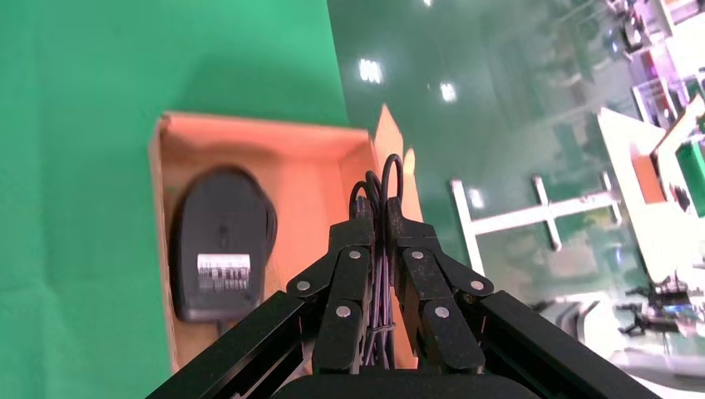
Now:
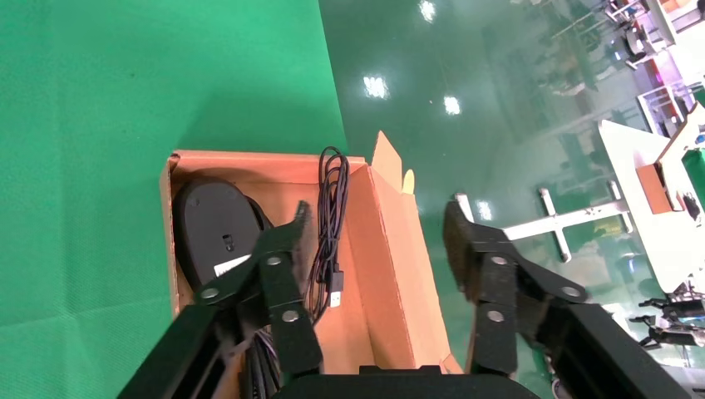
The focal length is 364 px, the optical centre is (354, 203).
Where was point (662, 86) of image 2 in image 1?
[656, 79]
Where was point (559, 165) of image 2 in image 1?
[553, 155]
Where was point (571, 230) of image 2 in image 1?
[562, 220]
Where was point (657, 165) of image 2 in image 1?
[653, 155]
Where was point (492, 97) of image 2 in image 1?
[489, 84]
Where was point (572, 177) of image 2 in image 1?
[564, 167]
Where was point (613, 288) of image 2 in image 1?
[600, 277]
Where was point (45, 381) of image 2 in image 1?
[20, 360]
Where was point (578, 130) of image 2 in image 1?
[572, 120]
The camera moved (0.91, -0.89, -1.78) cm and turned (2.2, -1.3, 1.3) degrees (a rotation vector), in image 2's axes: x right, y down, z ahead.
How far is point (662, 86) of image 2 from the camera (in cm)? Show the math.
Match in image 1: (656, 79)
Lens distortion: small
Corrected for the turn = (656, 79) rotated by (-2.2, 1.3, -1.3) degrees = (663, 85)
Disparity in x = 663 − 662 = 1 px, too small to triangulate
Depth by eye ≈ 407.4 cm
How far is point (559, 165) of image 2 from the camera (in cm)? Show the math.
Match in image 1: (553, 155)
Lens distortion: small
Corrected for the turn = (553, 155) rotated by (-2.2, 1.3, -1.3) degrees = (562, 164)
Disparity in x = 562 − 559 = 3 px, too small to triangulate
Depth by eye ≈ 265.0 cm
